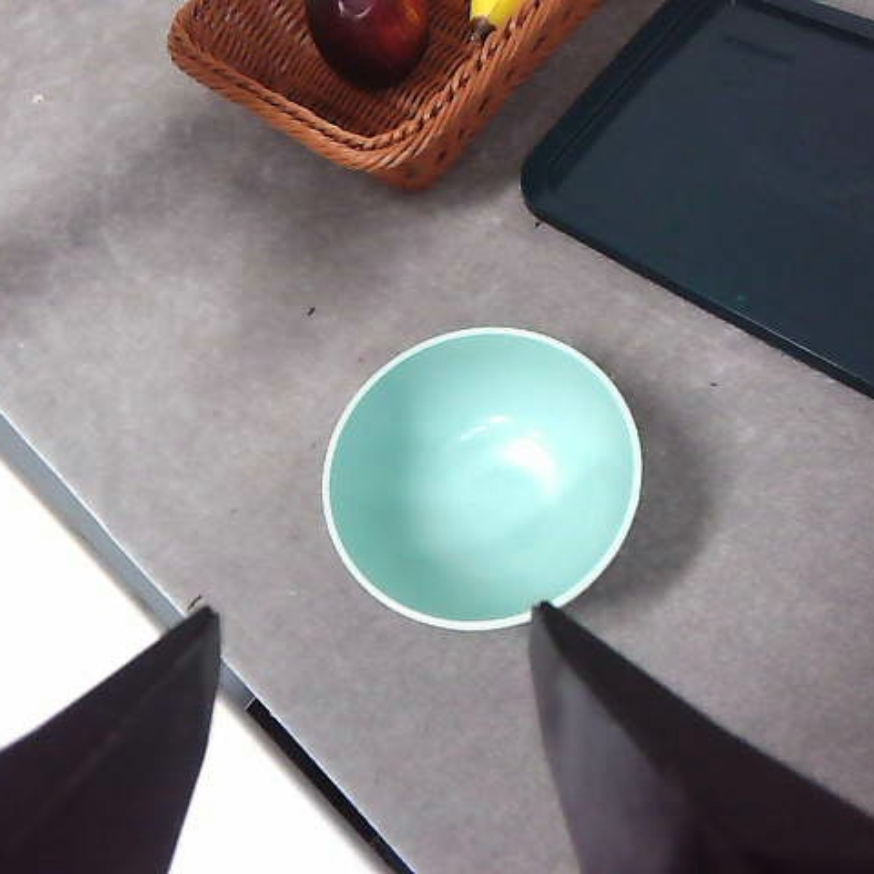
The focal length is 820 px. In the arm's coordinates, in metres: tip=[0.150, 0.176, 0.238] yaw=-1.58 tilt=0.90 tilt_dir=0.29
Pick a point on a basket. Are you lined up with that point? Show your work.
Basket: pixel (252, 50)
Where the gripper would land, going straight down: (576, 772)
Gap right in the picture: about -0.142 m
Gap up in the picture: about 0.391 m
Picture right, in the arm's axes = (cos(yaw), sin(yaw)) = (cos(-1.58), sin(-1.58)) = (-0.009, -1.000)
Picture up, in the arm's axes = (-sin(yaw), cos(yaw)) = (1.000, -0.009)
Move = gap right * picture right + gap up * picture up = -0.142 * (-0.009, -1.000) + 0.391 * (1.000, -0.009) = (0.392, 0.138) m
New position = tip + move = (0.150, 0.176) + (0.392, 0.138) = (0.542, 0.314) m
Length of the move = sqrt(0.392^2 + 0.138^2) = 0.416 m
Lined up (within 0.02 m)? 0.416 >= 0.02, so no
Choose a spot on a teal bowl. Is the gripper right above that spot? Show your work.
Teal bowl: pixel (481, 474)
Where the gripper would land, going straight down: (576, 772)
Gap right in the picture: about -0.028 m
Gap up in the picture: about 0.121 m
Picture right, in the arm's axes = (cos(yaw), sin(yaw)) = (cos(-1.58), sin(-1.58)) = (-0.009, -1.000)
Picture up, in the arm's axes = (-sin(yaw), cos(yaw)) = (1.000, -0.009)
Move = gap right * picture right + gap up * picture up = -0.028 * (-0.009, -1.000) + 0.121 * (1.000, -0.009) = (0.121, 0.027) m
New position = tip + move = (0.150, 0.176) + (0.121, 0.027) = (0.271, 0.203) m
Length of the move = sqrt(0.121^2 + 0.027^2) = 0.124 m
Lined up (within 0.02 m)? 0.124 >= 0.02, so no
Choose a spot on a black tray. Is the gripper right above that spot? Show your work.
Black tray: pixel (749, 155)
Where the gripper would land, going straight down: (576, 772)
Gap right in the picture: about 0.106 m
Gap up in the picture: about 0.261 m
Picture right, in the arm's axes = (cos(yaw), sin(yaw)) = (cos(-1.58), sin(-1.58)) = (-0.009, -1.000)
Picture up, in the arm's axes = (-sin(yaw), cos(yaw)) = (1.000, -0.009)
Move = gap right * picture right + gap up * picture up = 0.106 * (-0.009, -1.000) + 0.261 * (1.000, -0.009) = (0.260, -0.108) m
New position = tip + move = (0.150, 0.176) + (0.260, -0.108) = (0.410, 0.068) m
Length of the move = sqrt(0.260^2 + (-0.108)^2) = 0.282 m
Lined up (within 0.02 m)? 0.282 >= 0.02, so no
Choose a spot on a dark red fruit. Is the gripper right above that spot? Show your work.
Dark red fruit: pixel (372, 40)
Where the gripper would land, going straight down: (576, 772)
Gap right in the picture: about -0.061 m
Gap up in the picture: about 0.346 m
Picture right, in the arm's axes = (cos(yaw), sin(yaw)) = (cos(-1.58), sin(-1.58)) = (-0.009, -1.000)
Picture up, in the arm's axes = (-sin(yaw), cos(yaw)) = (1.000, -0.009)
Move = gap right * picture right + gap up * picture up = -0.061 * (-0.009, -1.000) + 0.346 * (1.000, -0.009) = (0.347, 0.058) m
New position = tip + move = (0.150, 0.176) + (0.347, 0.058) = (0.497, 0.234) m
Length of the move = sqrt(0.347^2 + 0.058^2) = 0.352 m
Lined up (within 0.02 m)? 0.352 >= 0.02, so no
